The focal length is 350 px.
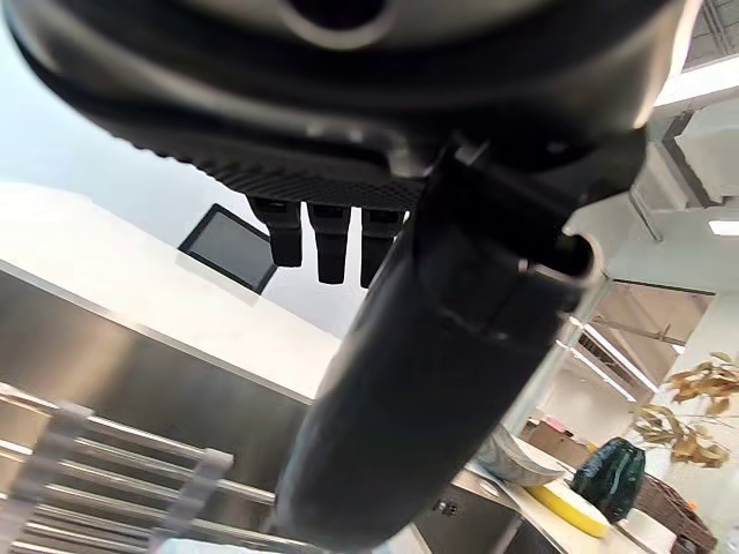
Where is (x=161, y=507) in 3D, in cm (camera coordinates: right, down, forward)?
(-15.2, 14.9, 23.6)

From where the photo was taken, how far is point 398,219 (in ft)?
0.398

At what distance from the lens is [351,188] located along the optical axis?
2.95 inches

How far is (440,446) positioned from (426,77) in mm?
56

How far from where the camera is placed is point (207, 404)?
1.181 feet

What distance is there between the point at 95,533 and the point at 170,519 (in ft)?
0.134

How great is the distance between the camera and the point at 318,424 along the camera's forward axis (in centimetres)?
6.8

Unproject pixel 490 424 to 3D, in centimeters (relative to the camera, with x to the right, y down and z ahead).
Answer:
(1.8, 2.3, 6.0)

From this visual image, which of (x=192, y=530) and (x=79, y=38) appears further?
(x=192, y=530)

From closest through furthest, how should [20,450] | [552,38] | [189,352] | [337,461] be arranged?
1. [552,38]
2. [337,461]
3. [20,450]
4. [189,352]

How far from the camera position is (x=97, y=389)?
319 mm

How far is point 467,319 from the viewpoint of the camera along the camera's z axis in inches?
2.05

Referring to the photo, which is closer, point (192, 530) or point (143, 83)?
point (143, 83)

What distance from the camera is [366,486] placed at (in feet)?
0.212

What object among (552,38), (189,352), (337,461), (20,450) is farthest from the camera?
(189,352)

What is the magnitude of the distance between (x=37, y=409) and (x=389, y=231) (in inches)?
10.30

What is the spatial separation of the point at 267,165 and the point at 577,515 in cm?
81.5

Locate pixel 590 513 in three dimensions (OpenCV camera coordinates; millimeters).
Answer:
(395, 434, 672)

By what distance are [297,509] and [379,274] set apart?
0.172 feet

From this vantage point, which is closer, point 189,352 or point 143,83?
point 143,83

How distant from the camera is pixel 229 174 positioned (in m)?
0.069

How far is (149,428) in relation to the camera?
333 mm

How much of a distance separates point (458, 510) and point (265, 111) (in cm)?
54.1
